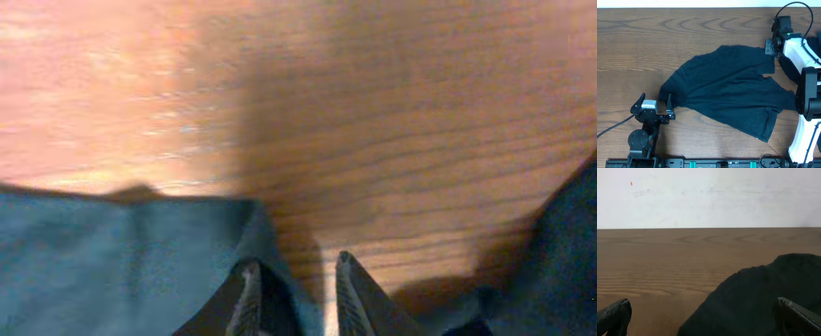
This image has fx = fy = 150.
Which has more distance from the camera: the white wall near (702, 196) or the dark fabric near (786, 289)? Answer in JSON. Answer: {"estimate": "white wall"}
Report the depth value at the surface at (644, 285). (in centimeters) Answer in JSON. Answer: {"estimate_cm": 33.0}
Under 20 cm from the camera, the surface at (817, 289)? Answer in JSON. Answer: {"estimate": false}
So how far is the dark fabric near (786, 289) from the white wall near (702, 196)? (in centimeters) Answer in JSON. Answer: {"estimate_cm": 39.6}
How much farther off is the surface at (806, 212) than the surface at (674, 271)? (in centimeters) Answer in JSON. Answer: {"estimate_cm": 23.2}
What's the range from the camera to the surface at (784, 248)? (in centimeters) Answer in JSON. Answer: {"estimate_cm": 49.1}
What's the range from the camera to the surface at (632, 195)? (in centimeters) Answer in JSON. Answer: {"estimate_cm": 51.2}
